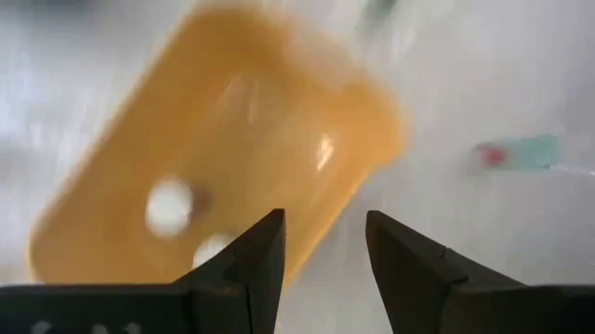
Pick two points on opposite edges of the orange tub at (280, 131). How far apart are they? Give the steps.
Real span ~ 14.0 cm
Opposite edges: (119, 112), (311, 251)
Apparent span = sqrt((311 - 119)**2 + (251 - 112)**2) = 237 px
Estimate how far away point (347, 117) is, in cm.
21.4
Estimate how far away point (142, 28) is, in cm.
24.5
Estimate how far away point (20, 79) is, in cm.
24.2
